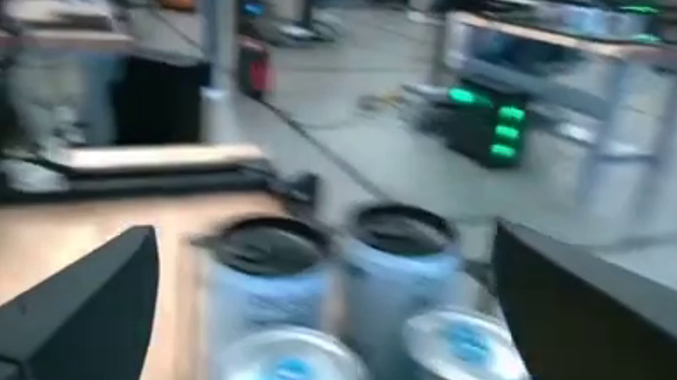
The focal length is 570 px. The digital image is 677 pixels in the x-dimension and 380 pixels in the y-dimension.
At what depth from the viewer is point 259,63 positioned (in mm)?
4326

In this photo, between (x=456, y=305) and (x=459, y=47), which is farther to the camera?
(x=459, y=47)

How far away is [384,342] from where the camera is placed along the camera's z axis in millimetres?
268

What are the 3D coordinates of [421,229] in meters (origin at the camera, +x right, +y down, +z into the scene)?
(0.040, 0.019, 0.289)

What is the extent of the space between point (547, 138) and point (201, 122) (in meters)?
2.229

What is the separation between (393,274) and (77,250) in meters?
0.450

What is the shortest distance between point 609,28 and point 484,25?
0.787 metres

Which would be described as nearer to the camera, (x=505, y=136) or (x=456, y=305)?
(x=456, y=305)

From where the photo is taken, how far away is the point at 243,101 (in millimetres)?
4288

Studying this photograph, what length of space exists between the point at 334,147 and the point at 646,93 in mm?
1809

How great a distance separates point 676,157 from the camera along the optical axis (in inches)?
163.23

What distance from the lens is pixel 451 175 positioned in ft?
11.116

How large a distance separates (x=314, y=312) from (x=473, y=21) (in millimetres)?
3836

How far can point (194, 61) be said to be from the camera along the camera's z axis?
2.845 metres

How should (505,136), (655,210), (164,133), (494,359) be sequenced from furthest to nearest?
(505,136), (655,210), (164,133), (494,359)

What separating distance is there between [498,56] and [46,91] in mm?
2951

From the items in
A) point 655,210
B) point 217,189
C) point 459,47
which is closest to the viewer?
point 217,189

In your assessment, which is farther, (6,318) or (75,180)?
(75,180)

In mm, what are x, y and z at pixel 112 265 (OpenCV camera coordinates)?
(-34, 12, 84)

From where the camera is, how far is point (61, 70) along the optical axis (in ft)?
10.965

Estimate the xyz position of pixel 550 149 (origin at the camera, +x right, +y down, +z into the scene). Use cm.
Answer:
(134.5, -27.1, 382.0)

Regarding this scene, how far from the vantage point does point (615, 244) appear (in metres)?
2.824

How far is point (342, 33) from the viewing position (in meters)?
5.365
